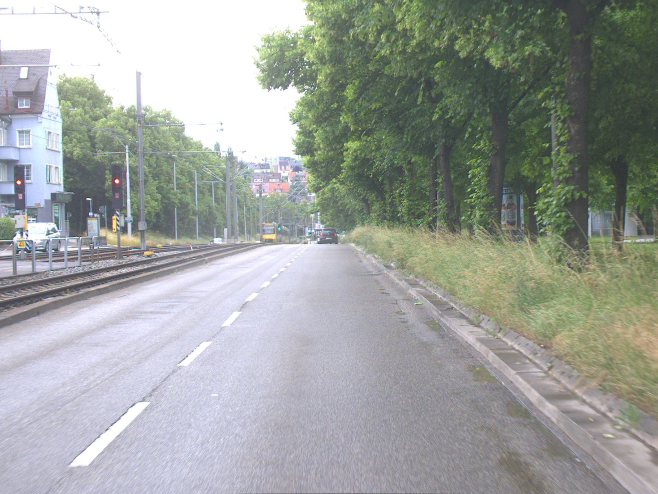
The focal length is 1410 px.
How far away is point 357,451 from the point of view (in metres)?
9.10

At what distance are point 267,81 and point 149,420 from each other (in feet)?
96.4

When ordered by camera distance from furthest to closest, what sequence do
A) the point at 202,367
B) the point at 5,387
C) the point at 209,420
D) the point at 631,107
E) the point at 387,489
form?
the point at 631,107 > the point at 202,367 > the point at 5,387 > the point at 209,420 > the point at 387,489

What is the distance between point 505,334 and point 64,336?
20.4 feet

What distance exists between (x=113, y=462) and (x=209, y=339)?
9673 mm

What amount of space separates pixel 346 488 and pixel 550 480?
47.6 inches

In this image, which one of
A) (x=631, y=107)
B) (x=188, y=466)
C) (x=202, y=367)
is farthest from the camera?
(x=631, y=107)

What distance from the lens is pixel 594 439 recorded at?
9.03 metres

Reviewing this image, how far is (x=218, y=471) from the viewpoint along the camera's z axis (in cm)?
842

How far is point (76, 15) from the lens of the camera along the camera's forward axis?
39904mm

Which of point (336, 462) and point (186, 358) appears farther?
point (186, 358)

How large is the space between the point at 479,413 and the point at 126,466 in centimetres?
335

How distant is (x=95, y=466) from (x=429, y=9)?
47.9ft

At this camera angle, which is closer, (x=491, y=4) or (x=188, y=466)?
(x=188, y=466)

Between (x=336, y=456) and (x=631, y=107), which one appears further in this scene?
(x=631, y=107)

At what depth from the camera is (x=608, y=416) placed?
386 inches

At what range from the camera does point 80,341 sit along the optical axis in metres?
18.1

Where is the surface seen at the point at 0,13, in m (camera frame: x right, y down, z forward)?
(-9.29, -6.55, 39.91)

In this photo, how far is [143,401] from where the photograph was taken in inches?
460

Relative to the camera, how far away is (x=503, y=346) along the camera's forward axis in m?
15.3

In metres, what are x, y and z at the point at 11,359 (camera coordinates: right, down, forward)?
(-3.45, 1.21, 15.34)

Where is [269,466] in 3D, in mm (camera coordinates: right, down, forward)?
(-357, 1312, 8486)

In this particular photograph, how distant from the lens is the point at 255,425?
1034 centimetres
